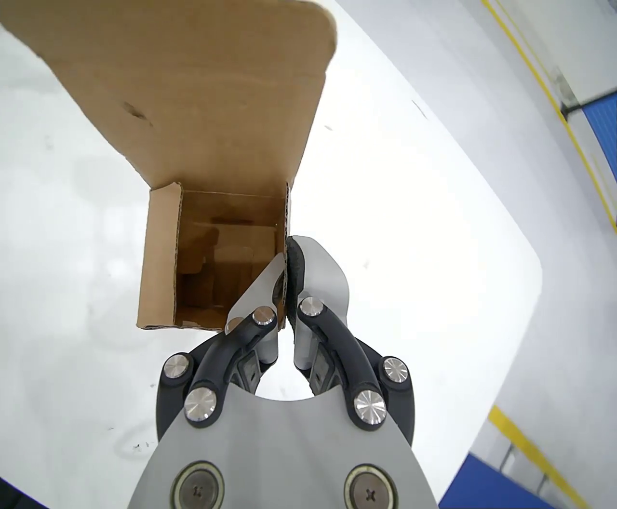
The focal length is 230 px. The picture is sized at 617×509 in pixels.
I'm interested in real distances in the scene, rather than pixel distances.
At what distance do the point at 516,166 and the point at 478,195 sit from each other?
1749mm

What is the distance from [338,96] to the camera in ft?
0.865

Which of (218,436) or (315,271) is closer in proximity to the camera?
(218,436)

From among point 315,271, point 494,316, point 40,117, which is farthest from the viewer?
point 494,316

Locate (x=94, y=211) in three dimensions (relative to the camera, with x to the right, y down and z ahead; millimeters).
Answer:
(-165, -33, 190)

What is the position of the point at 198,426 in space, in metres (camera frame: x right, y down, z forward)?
(-0.023, 0.042, 0.055)

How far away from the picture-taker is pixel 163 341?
0.199 m

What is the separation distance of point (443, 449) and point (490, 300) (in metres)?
0.206

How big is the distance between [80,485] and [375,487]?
27.0cm

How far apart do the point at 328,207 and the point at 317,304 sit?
18.1cm

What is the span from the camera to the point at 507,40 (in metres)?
1.554

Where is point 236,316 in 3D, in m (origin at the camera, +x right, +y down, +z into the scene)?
(-0.022, 0.025, 0.089)

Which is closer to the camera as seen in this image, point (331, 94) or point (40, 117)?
point (40, 117)

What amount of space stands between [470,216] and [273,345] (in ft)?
1.155

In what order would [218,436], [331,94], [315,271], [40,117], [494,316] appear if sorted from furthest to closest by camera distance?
[494,316], [331,94], [40,117], [315,271], [218,436]

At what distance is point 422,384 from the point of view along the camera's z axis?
27.2 centimetres

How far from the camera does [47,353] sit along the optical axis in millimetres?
175

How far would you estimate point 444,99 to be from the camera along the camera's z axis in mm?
1283

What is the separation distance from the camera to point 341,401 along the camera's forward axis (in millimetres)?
60

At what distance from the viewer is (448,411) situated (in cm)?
28.1

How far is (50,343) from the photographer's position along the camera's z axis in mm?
176

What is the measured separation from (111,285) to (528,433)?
7.919 feet

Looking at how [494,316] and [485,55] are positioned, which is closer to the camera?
[494,316]
